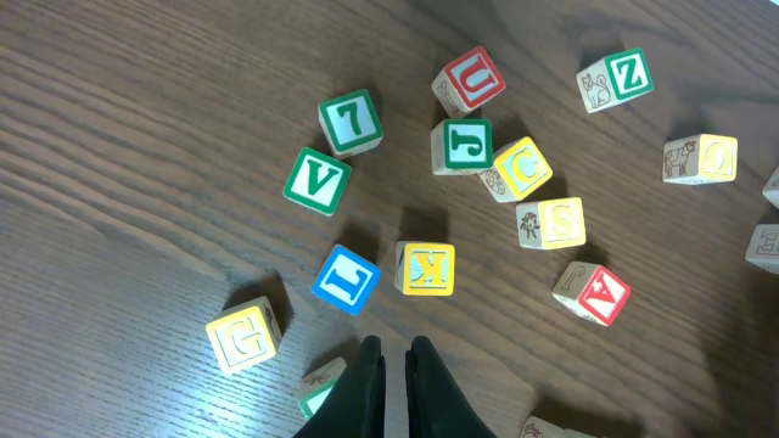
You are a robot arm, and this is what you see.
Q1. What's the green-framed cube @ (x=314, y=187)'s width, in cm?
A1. 2.9cm

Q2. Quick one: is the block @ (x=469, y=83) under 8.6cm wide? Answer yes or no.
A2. yes

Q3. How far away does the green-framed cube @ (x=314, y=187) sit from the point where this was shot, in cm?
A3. 22.0cm

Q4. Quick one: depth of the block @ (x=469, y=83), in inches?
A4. 9.3in

